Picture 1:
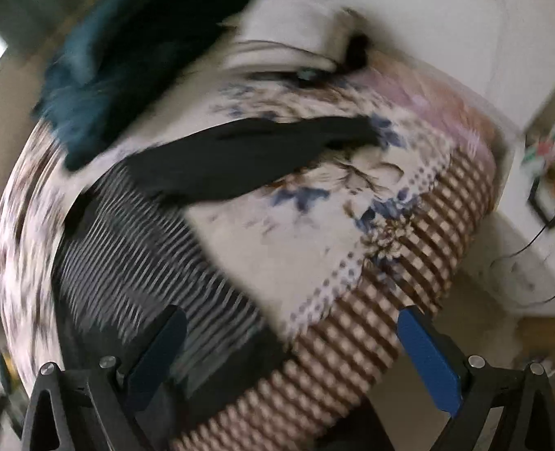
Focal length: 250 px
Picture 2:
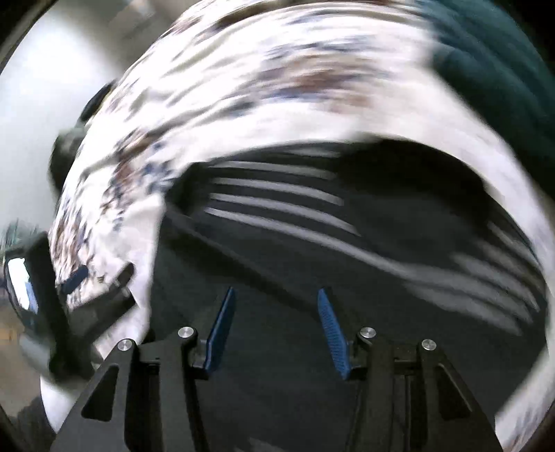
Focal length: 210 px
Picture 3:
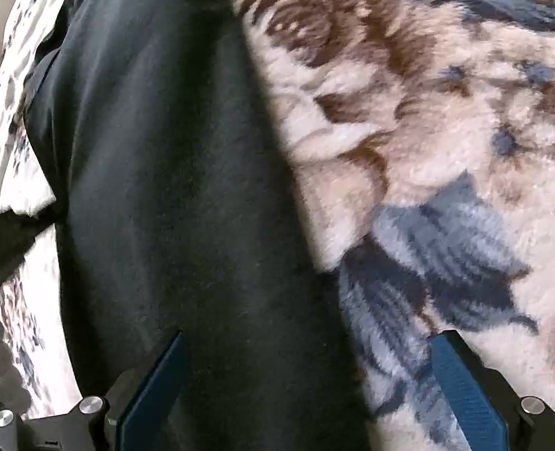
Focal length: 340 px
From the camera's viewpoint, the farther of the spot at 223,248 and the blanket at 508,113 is the spot at 223,248.
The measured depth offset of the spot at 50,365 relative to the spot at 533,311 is 0.293 m.
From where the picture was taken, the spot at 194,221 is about 0.171 m away.
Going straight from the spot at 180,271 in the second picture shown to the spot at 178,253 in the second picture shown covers 0.022 m.
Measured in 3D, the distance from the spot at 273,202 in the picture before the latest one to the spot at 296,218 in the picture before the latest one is 0.032 m.
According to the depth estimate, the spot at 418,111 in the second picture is 0.197 m from the camera.
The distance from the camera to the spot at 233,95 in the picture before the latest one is 0.285 m.
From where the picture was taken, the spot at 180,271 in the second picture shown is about 0.235 m away.
